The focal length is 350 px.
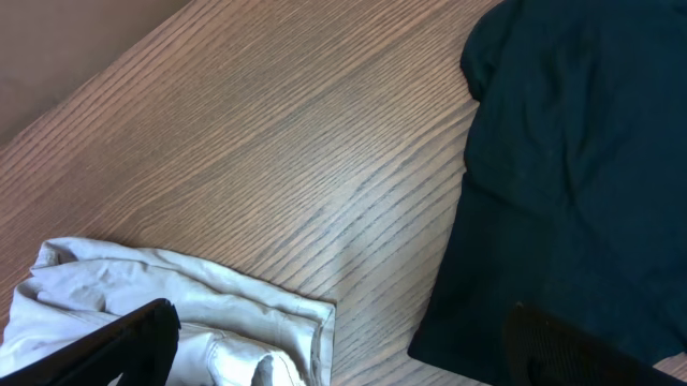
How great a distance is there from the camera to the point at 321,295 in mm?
294

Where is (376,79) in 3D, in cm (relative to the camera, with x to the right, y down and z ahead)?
(3.2, -10.1, 31.3)

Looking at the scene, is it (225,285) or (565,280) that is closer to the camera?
(565,280)

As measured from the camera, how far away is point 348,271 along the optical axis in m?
0.29

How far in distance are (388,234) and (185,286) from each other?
186 mm

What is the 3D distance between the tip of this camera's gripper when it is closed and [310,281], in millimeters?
208

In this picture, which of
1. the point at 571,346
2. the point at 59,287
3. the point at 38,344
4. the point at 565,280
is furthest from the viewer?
the point at 59,287

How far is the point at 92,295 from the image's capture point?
0.31 metres

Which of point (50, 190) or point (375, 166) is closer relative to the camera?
point (375, 166)

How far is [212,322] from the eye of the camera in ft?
0.98

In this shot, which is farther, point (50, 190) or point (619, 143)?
point (50, 190)

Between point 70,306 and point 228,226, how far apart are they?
0.16 meters

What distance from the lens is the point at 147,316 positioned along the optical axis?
81mm

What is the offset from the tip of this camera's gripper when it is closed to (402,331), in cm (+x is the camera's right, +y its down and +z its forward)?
(5.0, 7.8, 18.5)

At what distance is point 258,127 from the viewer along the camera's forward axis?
1.064 ft

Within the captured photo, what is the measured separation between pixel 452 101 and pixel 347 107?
92 mm

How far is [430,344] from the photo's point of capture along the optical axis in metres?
0.27

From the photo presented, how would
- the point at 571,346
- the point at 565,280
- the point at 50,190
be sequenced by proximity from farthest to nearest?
1. the point at 50,190
2. the point at 565,280
3. the point at 571,346

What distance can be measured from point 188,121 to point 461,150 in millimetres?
255

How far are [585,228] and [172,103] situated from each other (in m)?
0.38

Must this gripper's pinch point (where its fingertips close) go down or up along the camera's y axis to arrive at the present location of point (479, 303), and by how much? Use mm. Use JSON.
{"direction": "down", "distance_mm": 52}

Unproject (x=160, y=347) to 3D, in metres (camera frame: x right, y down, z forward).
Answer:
(-0.045, 0.039, 0.086)

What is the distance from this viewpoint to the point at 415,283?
284 mm

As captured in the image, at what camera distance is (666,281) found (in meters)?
0.25

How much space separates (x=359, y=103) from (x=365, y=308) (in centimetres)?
17.7

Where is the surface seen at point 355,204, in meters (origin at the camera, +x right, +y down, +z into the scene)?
(0.013, 0.011, 0.300)

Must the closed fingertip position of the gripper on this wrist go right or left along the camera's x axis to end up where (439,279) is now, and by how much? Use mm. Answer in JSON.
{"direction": "right", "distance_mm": 80}
